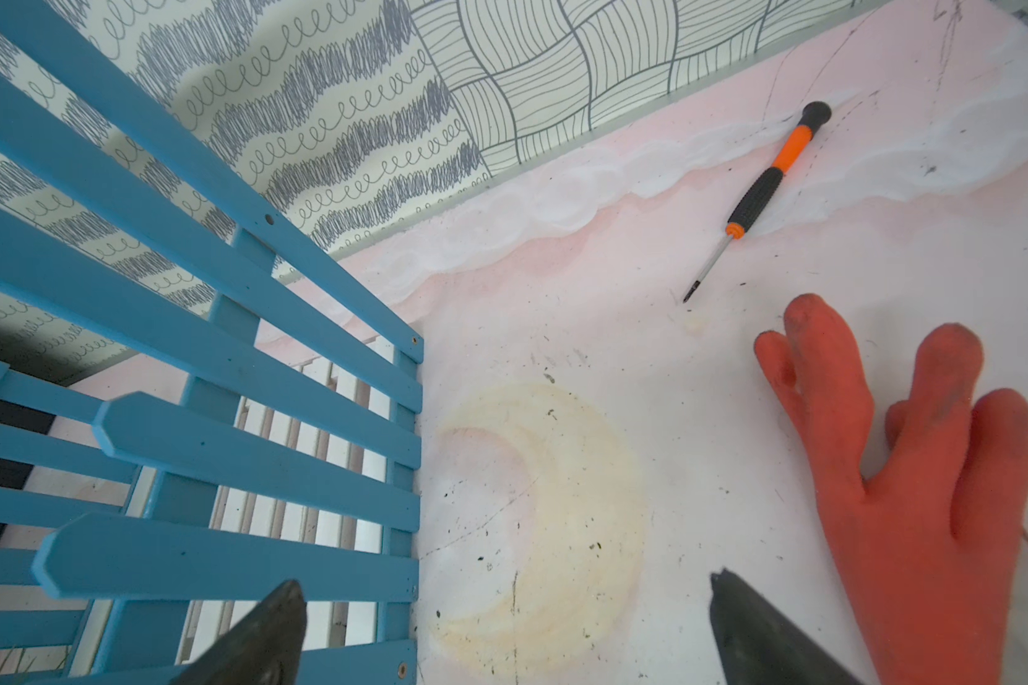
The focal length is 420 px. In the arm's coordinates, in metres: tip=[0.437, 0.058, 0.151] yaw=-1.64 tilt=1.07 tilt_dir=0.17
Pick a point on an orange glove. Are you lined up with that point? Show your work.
Orange glove: pixel (923, 527)
Spot straight below the gripper: (614, 625)
Error right in the picture ≈ 0.117 m
Error up in the picture ≈ 0.026 m
Picture right, in the arm's axes = (cos(yaw), sin(yaw)) = (cos(-1.64), sin(-1.64)) = (-0.069, -0.998)
Picture up, in the arm's axes = (-sin(yaw), cos(yaw)) = (0.998, -0.069)
Move = error right · picture right + error up · picture up = 0.117 · (-0.069, -0.998) + 0.026 · (0.998, -0.069) = (0.018, -0.119) m
New position = tip + move = (0.437, 0.058) + (0.018, -0.119) = (0.455, -0.061) m
Distance to move = √(0.018² + (-0.119)²) = 0.120 m
Lined up (within 0.02 m)? 0.120 ≥ 0.02, so no
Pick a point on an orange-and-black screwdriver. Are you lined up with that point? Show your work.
Orange-and-black screwdriver: pixel (815, 114)
Spot straight below the gripper: (614, 625)
Error right in the picture ≈ 0.160 m
Error up in the picture ≈ 0.249 m
Picture right, in the arm's axes = (cos(yaw), sin(yaw)) = (cos(-1.64), sin(-1.64)) = (-0.069, -0.998)
Picture up, in the arm's axes = (-sin(yaw), cos(yaw)) = (0.998, -0.069)
Move = error right · picture right + error up · picture up = 0.160 · (-0.069, -0.998) + 0.249 · (0.998, -0.069) = (0.237, -0.177) m
New position = tip + move = (0.437, 0.058) + (0.237, -0.177) = (0.674, -0.119) m
Distance to move = √(0.237² + (-0.177)²) = 0.296 m
Lined up (within 0.02 m)? 0.296 ≥ 0.02, so no
